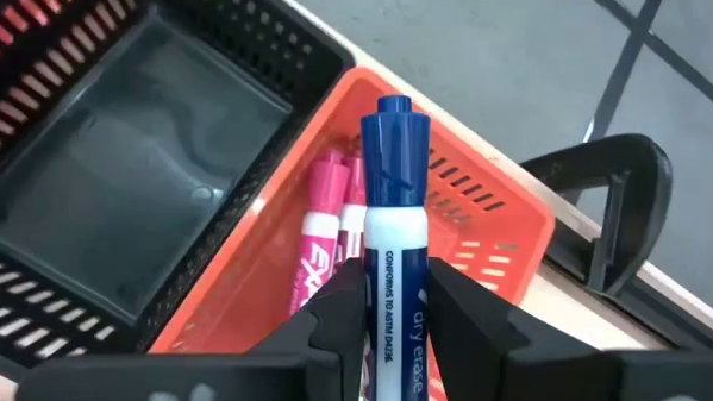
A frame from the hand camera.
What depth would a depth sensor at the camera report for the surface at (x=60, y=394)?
Roughly 3.6 centimeters.
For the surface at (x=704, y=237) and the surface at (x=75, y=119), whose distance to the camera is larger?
It would be the surface at (x=704, y=237).
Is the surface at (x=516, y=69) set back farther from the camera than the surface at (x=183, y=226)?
yes
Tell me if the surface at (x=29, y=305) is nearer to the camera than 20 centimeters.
yes
